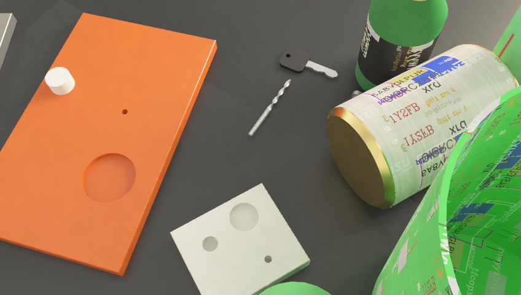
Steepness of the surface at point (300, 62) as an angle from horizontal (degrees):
0
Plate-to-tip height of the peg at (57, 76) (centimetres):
1.1
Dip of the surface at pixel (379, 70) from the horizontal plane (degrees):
90
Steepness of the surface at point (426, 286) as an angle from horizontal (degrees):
88
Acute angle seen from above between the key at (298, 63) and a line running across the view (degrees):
28
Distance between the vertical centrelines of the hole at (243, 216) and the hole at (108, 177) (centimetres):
10.2
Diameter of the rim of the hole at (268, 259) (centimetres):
0.5
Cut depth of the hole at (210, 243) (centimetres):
0.7
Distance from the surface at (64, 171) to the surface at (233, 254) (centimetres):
13.9
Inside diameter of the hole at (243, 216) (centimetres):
2.0
